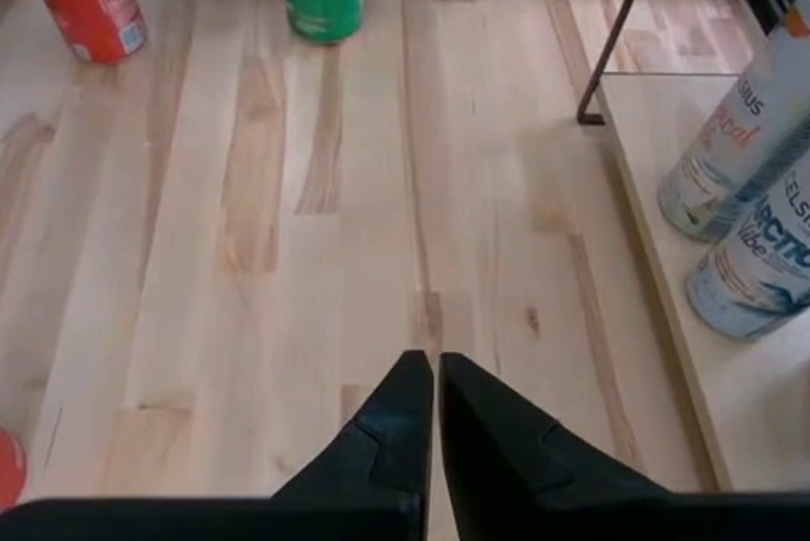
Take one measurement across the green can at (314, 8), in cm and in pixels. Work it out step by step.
True span: about 6.1 cm
Edges: (287, 8), (361, 8)
Span in the image = 361 - 287 = 74 px
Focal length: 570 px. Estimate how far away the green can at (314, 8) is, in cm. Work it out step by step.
Distance from the camera = focal length * true span / span in the image = 570 * 6.1 / 74 = 47.0 cm
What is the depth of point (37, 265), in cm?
38.0
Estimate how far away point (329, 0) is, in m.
0.459
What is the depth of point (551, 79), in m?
0.495
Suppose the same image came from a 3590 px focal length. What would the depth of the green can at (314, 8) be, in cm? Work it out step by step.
Distance from the camera = focal length * true span / span in the image = 3590 * 6.1 / 74 = 295.9 cm
